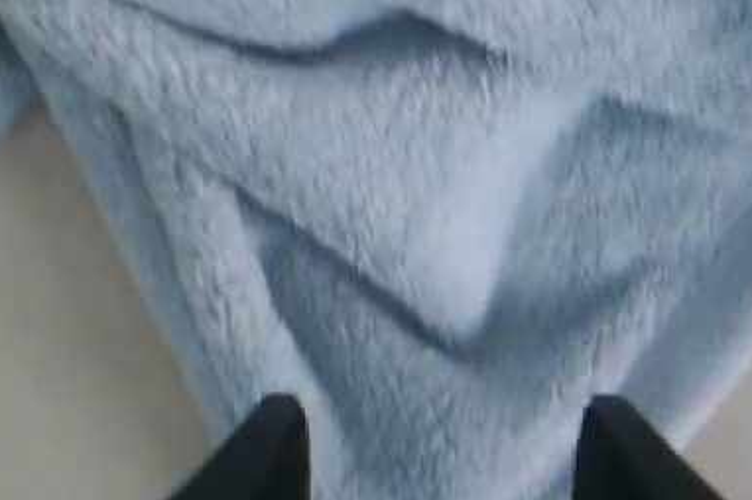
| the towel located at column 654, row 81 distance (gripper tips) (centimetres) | 12 |
